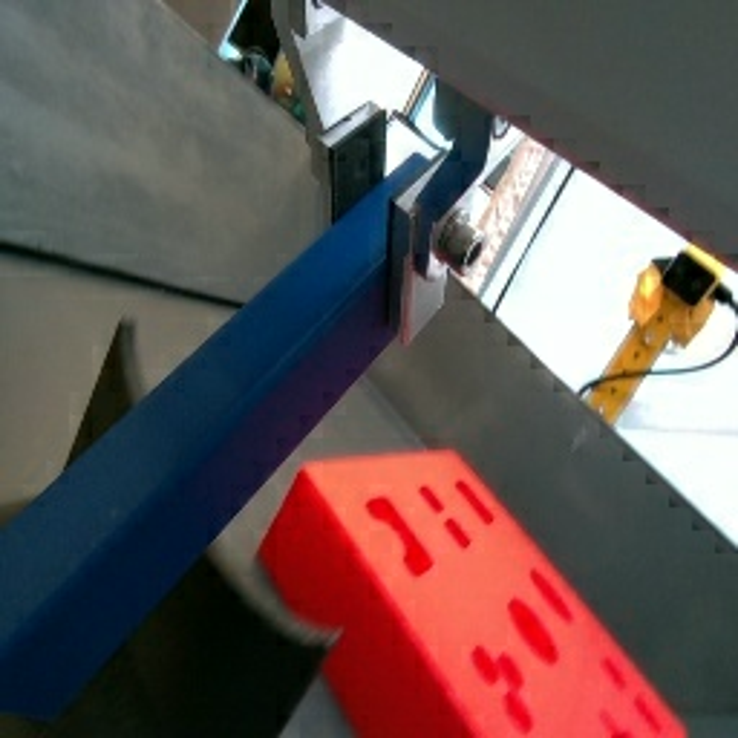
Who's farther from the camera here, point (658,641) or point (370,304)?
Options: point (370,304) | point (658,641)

point (658,641)

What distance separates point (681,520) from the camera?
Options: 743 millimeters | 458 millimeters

458 millimeters

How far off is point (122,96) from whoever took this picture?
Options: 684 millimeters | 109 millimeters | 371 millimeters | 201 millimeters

371 millimeters

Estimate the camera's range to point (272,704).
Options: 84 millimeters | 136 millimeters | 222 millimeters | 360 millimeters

136 millimeters

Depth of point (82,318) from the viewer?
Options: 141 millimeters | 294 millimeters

294 millimeters

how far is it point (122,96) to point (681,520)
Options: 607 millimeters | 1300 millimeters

607 millimeters

